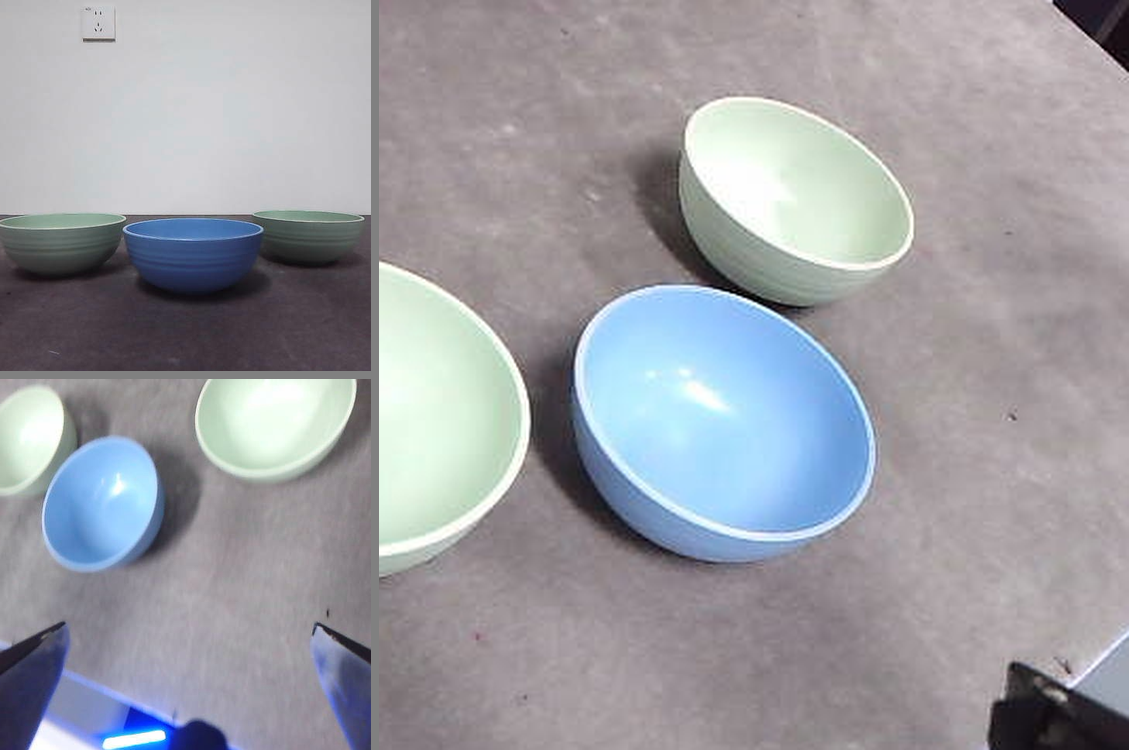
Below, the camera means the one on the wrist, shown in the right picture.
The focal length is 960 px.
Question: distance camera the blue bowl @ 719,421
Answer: 46.3 cm

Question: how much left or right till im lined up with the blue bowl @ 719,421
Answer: right 2.1 cm

